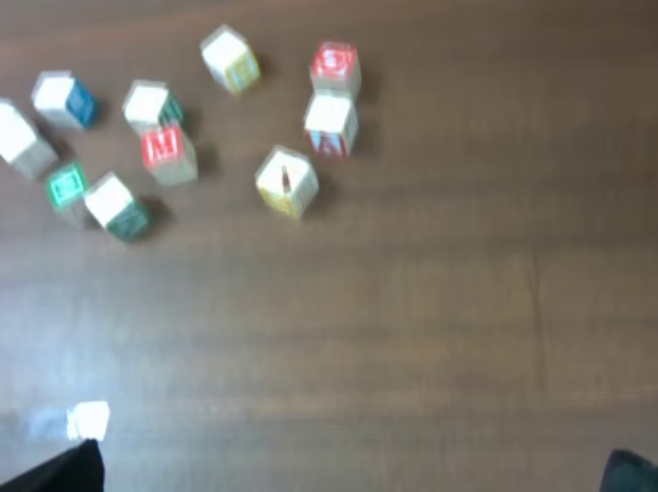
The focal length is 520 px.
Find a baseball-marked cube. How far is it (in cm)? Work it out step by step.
Pixel: (118, 209)
Opposite edges: (94, 185), (141, 235)
Size in pixels = √((141 - 94)² + (235 - 185)²) = 69 px
Physical size ≈ 4.8 cm
Depth = focal length · physical size / size in pixels = 520 · 4.8 / 69 = 36.2 cm
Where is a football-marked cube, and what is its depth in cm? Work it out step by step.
Pixel: (227, 54)
Opposite edges: (210, 72), (247, 48)
Size in pixels = √((247 - 210)² + (72 - 48)²) = 44 px
Physical size ≈ 3.6 cm
Depth = focal length · physical size / size in pixels = 520 · 3.6 / 44 = 42.5 cm
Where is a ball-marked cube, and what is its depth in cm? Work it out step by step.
Pixel: (330, 120)
Opposite edges: (328, 155), (334, 97)
Size in pixels = √((334 - 328)² + (155 - 97)²) = 58 px
Physical size ≈ 4.2 cm
Depth = focal length · physical size / size in pixels = 520 · 4.2 / 58 = 37.7 cm
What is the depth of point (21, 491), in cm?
7.4
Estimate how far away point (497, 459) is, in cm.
29.9
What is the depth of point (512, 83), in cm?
39.7
